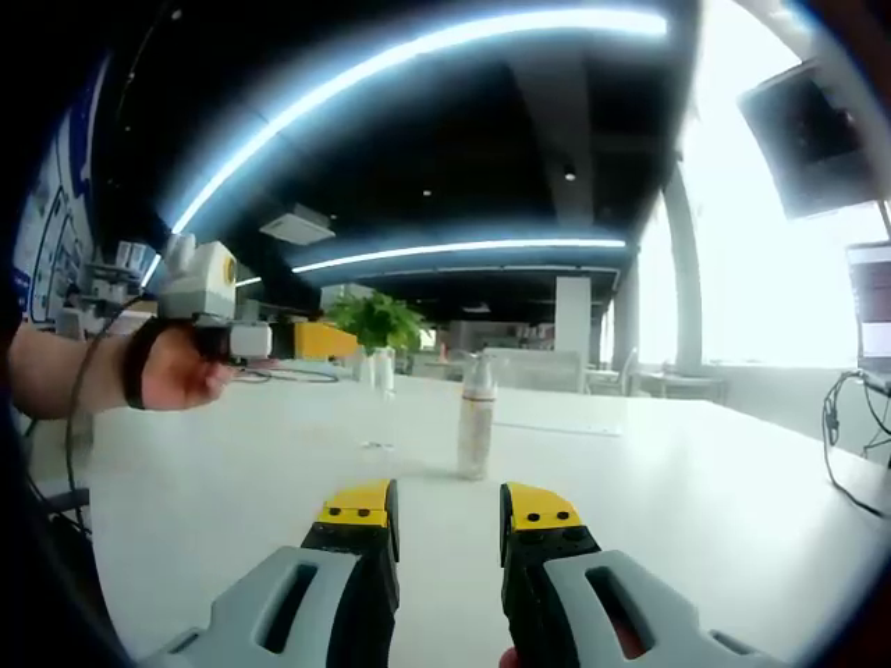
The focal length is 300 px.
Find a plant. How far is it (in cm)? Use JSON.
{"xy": [382, 320], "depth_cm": 95.4}
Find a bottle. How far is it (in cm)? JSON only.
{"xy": [478, 397], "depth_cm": 27.4}
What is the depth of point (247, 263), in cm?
437.0
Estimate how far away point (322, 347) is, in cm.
20.3
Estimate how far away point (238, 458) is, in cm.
22.1
